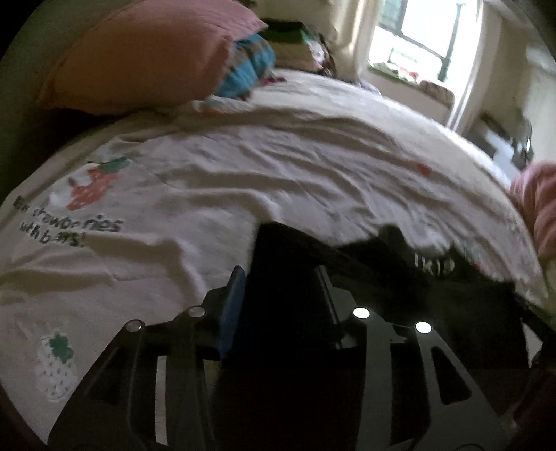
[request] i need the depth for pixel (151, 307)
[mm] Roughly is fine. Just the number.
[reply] 138
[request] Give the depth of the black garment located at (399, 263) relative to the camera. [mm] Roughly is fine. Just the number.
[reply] 187
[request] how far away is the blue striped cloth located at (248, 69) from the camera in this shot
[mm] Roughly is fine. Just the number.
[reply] 427
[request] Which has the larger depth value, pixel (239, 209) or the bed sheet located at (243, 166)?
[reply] bed sheet located at (243, 166)
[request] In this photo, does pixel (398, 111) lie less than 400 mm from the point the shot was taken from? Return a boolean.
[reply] False
